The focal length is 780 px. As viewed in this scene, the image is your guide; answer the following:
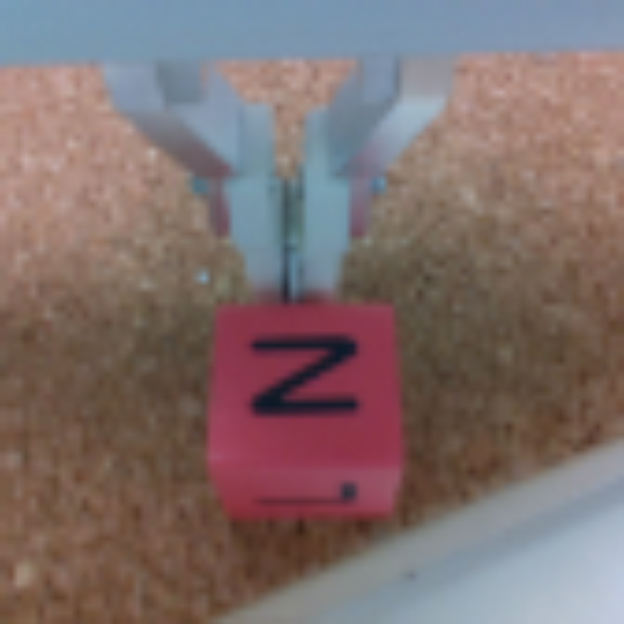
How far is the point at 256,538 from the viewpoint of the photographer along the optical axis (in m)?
0.16

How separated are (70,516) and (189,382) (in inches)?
1.49

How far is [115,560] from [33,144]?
0.12 metres

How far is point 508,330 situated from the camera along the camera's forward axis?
0.19 metres

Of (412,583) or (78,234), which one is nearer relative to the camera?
(78,234)

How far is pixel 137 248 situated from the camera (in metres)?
0.20

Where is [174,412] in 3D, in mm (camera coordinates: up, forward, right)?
(-23, 177, -33)

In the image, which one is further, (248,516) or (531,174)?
(531,174)

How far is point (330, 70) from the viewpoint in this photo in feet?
0.75

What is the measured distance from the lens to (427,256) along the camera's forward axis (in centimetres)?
19.7

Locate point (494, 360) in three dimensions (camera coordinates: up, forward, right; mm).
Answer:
(-11, 183, 41)

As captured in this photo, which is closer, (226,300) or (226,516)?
(226,516)

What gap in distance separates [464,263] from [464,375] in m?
0.03

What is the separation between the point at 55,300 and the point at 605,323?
0.434 feet

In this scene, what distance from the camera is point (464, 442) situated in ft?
0.57

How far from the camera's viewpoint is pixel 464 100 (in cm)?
22.2

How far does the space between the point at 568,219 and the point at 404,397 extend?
66 mm

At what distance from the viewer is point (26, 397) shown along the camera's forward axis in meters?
0.18

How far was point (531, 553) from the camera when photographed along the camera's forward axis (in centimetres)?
26.5

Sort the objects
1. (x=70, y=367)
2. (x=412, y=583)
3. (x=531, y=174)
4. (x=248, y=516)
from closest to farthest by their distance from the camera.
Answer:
(x=248, y=516), (x=70, y=367), (x=531, y=174), (x=412, y=583)

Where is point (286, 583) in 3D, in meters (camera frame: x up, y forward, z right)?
(-0.055, 0.161, -0.007)

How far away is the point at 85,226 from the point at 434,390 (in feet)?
0.32

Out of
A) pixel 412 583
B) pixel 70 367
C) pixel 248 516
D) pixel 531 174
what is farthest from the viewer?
pixel 412 583
